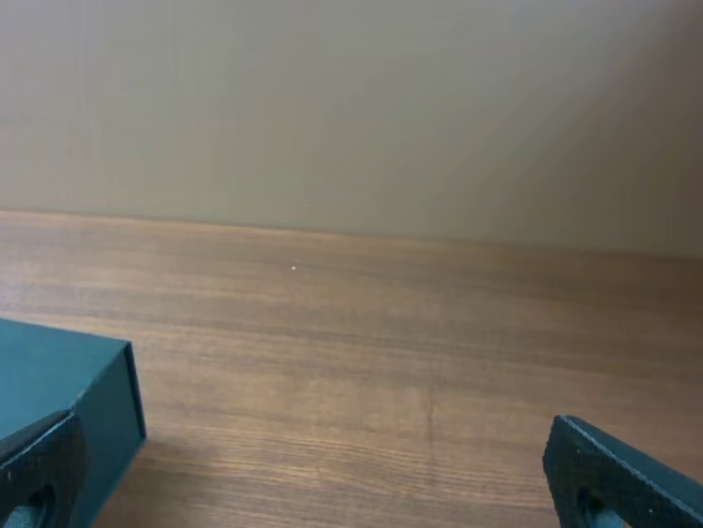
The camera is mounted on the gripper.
Q: How far does the spot at 176,106 lie from the point of view of this shot, in mm?
A: ~559 millimetres.
Q: How far does the spot at 599,280 lie from the point of view of this shot, in mm?
A: ~574 millimetres.
Q: At what distance from the camera does the spot at 394,126 appear, in mm?
A: ~571 millimetres.
Q: The spot at 620,258 is how far from the camera, in mm?
A: ~633 millimetres.
Q: If you measured straight from the spot at 88,411 to the spot at 394,126 with a ruler, what would you get, in mm?
A: ~452 millimetres.
Q: The spot at 599,280 and the spot at 620,258: distance, in mm?
A: ~85 millimetres.
